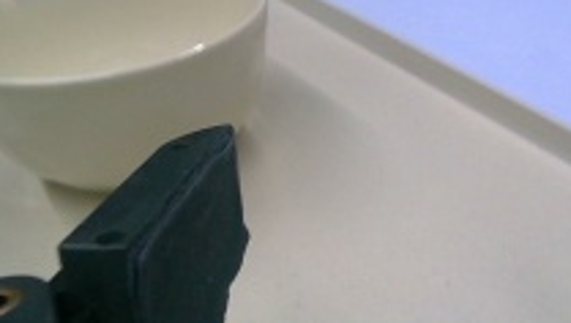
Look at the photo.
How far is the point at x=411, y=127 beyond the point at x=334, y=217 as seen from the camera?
40mm
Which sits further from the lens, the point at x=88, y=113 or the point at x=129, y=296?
The point at x=88, y=113
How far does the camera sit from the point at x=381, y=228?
216mm
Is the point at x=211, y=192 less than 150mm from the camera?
Yes
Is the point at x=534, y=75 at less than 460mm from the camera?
Yes
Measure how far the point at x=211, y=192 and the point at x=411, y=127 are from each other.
191mm
